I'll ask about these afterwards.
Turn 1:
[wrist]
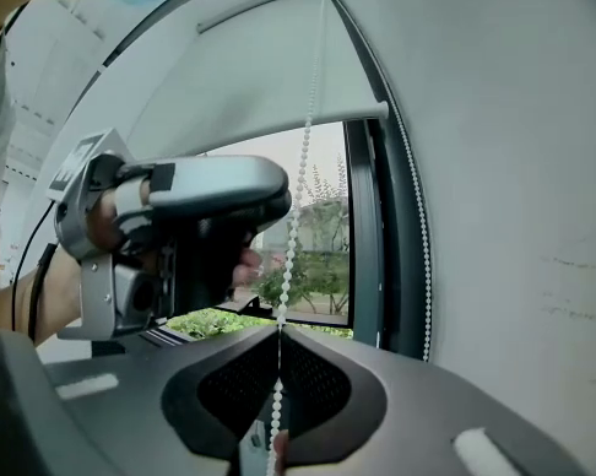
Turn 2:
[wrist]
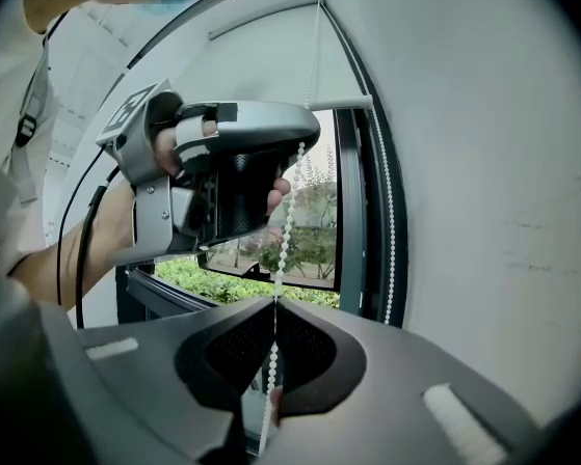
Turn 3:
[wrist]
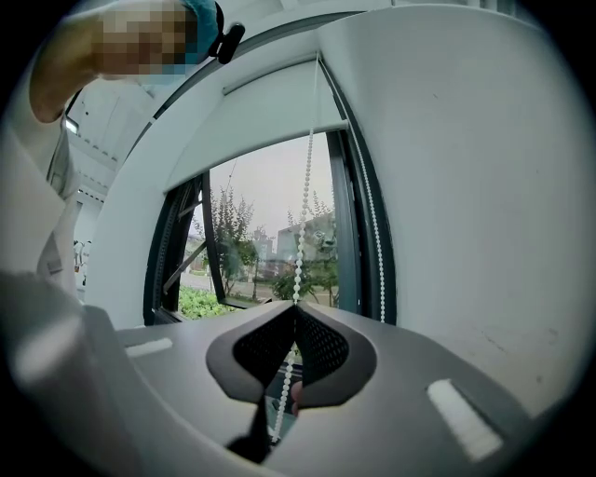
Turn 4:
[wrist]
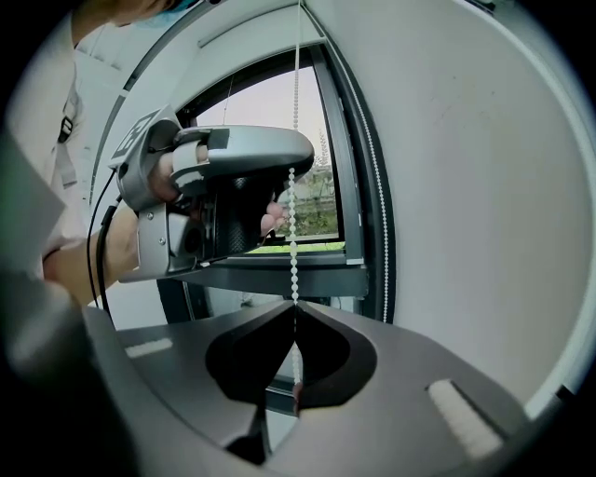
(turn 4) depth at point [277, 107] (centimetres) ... 45.2
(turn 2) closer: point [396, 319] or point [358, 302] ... point [396, 319]
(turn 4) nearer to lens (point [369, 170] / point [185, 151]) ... point [185, 151]
